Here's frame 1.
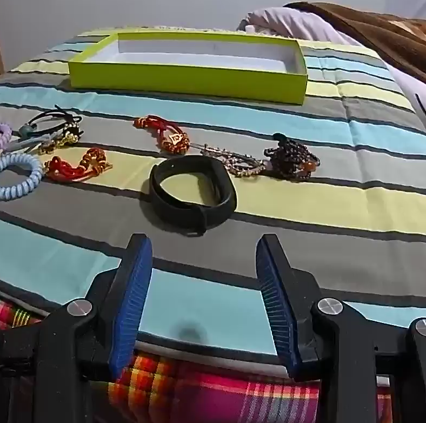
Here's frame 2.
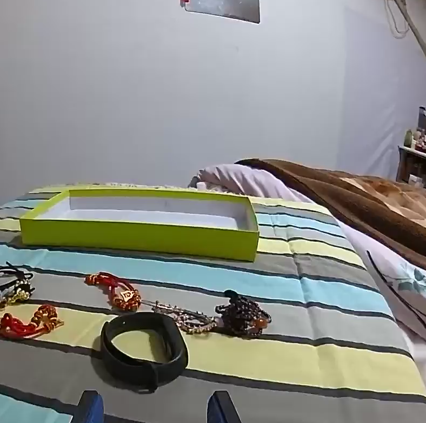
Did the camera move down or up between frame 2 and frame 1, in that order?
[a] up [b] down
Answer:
[b] down
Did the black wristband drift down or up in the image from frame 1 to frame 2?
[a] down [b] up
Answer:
[a] down
